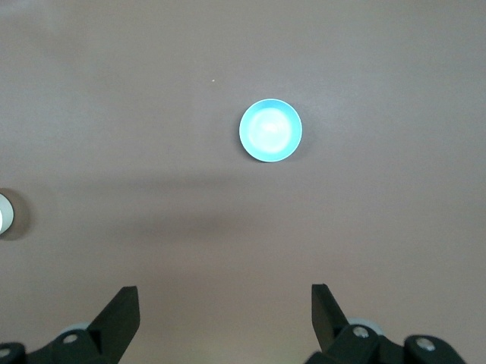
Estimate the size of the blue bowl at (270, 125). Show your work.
Real size ≈ 12.2 cm
Edge pixels: (248, 152), (292, 108)
Apparent size = √((292 - 248)² + (152 - 108)²) = 62 px
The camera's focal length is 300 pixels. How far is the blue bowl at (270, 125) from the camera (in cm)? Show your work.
Depth = focal length · real size / apparent size = 300 · 12.2 / 62 = 59.0 cm
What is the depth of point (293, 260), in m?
0.641
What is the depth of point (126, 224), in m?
0.645
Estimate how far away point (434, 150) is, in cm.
59.3
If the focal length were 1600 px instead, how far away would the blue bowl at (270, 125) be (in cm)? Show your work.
Depth = focal length · real size / apparent size = 1600 · 12.2 / 62 = 314.8 cm
